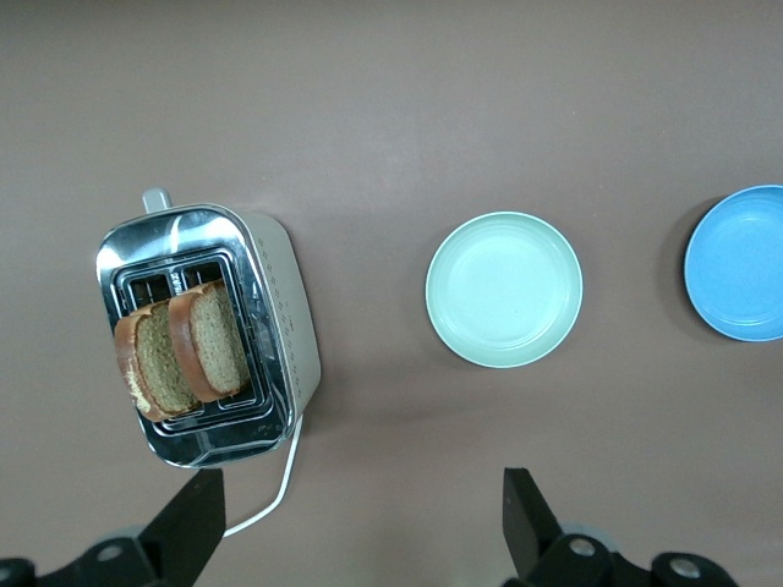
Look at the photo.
Input: If the photo were mistakenly rotated 180 degrees and then flipped top-to-bottom, which side of centre would the toaster be on, left or right?
Output: Right.
Input: To set a cup down as far from the toaster as possible, which side of the image should it go on, right or left?
Output: Right.
